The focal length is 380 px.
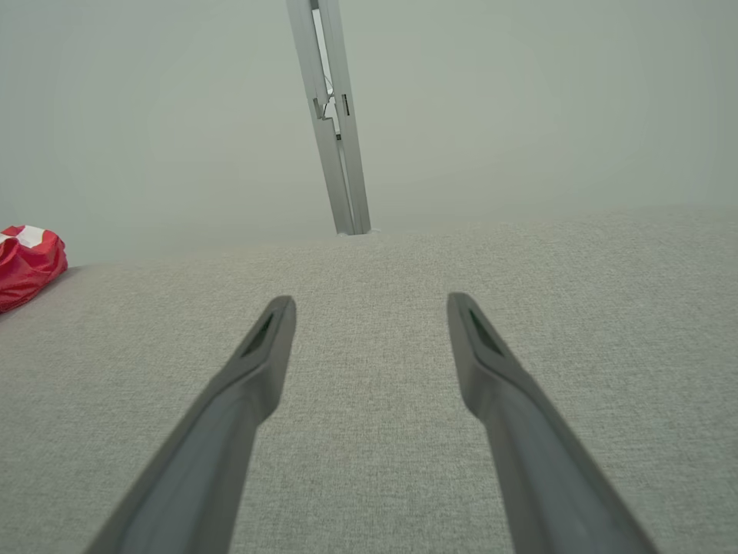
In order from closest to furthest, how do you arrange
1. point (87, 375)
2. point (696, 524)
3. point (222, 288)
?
point (696, 524) < point (87, 375) < point (222, 288)

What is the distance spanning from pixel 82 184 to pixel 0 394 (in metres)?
0.659

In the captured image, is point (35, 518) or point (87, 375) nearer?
point (35, 518)

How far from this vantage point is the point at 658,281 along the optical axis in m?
0.310

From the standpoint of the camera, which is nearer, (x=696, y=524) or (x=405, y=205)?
(x=696, y=524)

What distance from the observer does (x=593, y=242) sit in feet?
1.236

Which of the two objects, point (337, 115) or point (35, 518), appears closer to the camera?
point (35, 518)

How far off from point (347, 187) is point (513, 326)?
1.748ft

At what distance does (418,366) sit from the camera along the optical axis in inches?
10.20

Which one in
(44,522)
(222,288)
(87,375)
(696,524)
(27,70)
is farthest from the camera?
(27,70)

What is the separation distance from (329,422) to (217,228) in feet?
2.256

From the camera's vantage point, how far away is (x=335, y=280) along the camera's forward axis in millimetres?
368

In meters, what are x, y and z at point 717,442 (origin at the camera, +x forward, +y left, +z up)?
(0.193, -0.179, -0.085)

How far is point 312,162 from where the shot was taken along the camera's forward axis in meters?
0.727

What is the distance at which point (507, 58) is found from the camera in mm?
612

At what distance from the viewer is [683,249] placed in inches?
13.70

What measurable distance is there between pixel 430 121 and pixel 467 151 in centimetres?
8.6

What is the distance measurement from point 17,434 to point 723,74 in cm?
99.0

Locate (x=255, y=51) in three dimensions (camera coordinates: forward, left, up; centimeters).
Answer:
(63.5, 19.4, 38.6)

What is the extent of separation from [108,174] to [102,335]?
0.590m

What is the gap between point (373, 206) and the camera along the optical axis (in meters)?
0.763

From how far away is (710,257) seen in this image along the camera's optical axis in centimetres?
33.2

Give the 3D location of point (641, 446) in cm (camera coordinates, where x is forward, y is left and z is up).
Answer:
(19.8, -14.2, -8.8)
